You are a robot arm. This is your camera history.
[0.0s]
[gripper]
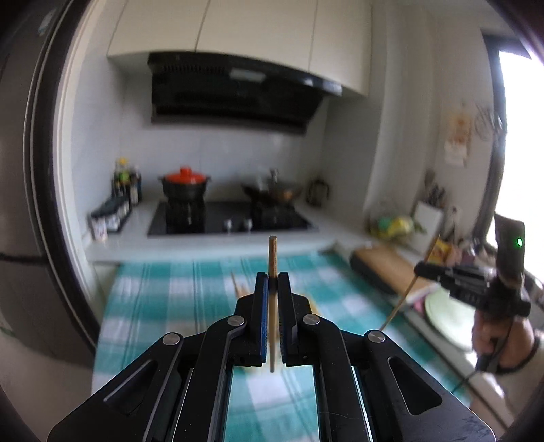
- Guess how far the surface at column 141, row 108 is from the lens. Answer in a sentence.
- I'd say 0.853 m.
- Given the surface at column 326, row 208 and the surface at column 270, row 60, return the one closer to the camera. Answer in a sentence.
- I'd say the surface at column 270, row 60.
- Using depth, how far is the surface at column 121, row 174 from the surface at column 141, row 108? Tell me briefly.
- About 0.385 m, straight-line.
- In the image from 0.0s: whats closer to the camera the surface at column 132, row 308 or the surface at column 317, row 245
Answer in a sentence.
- The surface at column 132, row 308 is in front.
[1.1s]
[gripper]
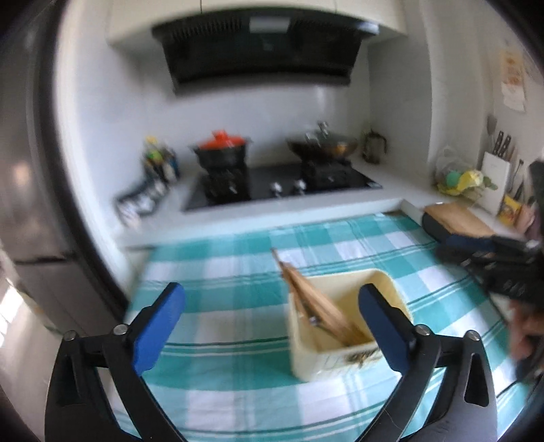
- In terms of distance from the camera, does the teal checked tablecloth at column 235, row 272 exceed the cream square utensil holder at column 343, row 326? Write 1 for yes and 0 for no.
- 1
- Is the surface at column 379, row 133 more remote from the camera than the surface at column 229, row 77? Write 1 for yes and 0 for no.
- 1
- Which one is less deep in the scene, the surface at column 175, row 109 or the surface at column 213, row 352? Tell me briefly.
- Looks like the surface at column 213, row 352.
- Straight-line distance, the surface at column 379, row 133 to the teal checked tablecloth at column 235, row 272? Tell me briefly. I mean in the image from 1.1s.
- Around 1.066 m, point to point.
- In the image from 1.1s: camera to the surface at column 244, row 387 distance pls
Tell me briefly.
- About 0.261 m from the camera.
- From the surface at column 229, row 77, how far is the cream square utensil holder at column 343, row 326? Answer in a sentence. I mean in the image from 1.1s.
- It comes to 1.004 m.
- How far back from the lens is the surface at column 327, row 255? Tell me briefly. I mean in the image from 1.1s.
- Roughly 0.525 m from the viewpoint.
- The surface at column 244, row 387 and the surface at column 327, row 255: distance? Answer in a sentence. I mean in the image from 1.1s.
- That's roughly 0.371 m.
